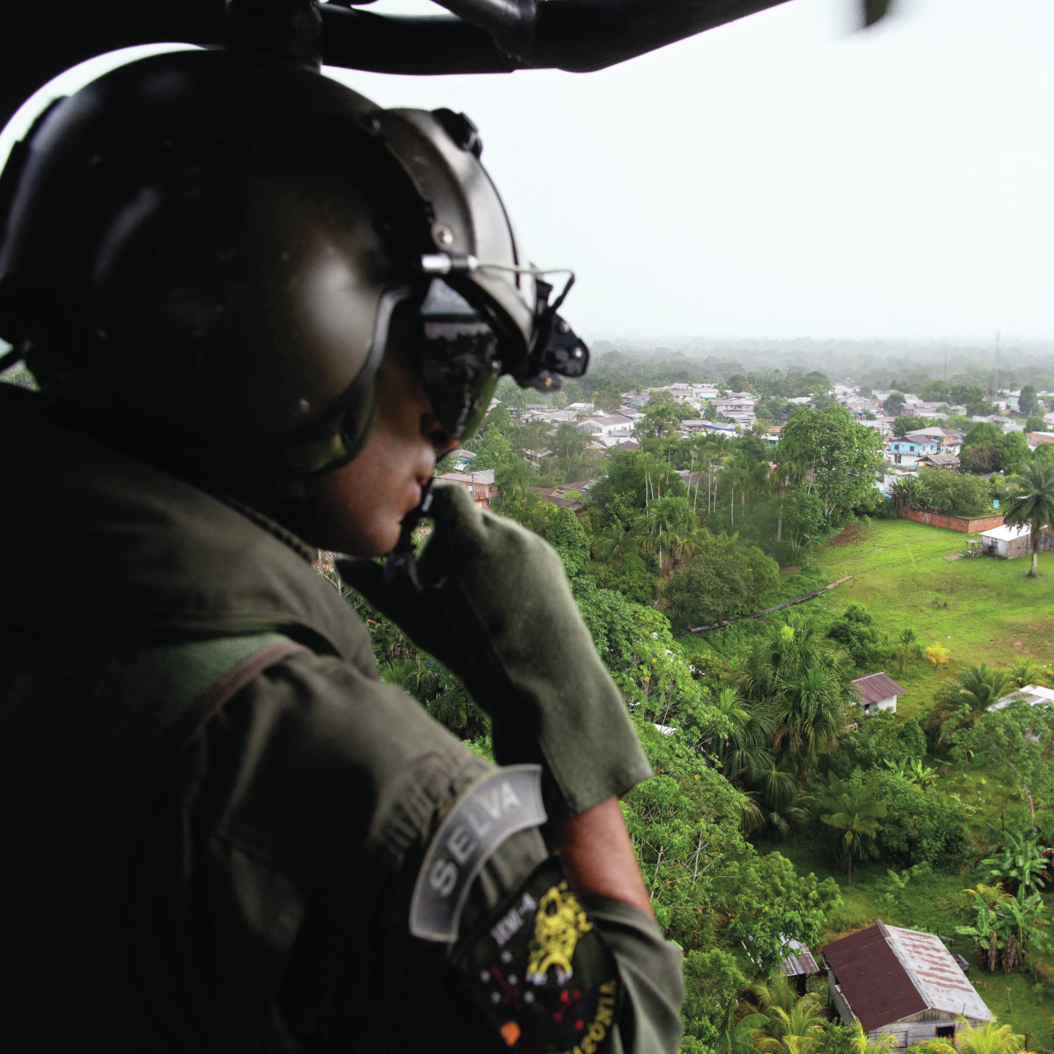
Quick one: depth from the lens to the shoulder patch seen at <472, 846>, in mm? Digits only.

521

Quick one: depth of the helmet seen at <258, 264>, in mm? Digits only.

583

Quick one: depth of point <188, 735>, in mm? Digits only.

499

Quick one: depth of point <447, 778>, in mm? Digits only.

520

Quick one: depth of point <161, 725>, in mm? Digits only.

501

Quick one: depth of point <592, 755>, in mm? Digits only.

648

